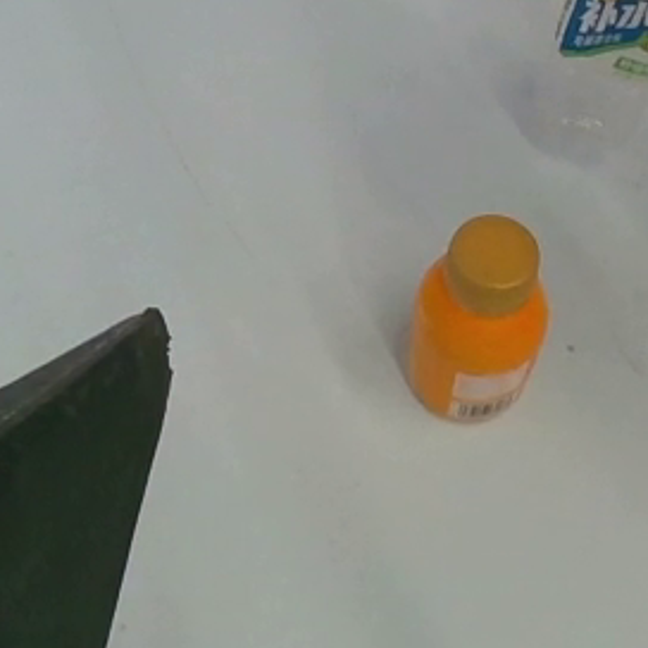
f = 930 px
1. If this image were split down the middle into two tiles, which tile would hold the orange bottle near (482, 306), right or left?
right
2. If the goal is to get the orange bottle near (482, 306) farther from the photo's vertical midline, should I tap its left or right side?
left
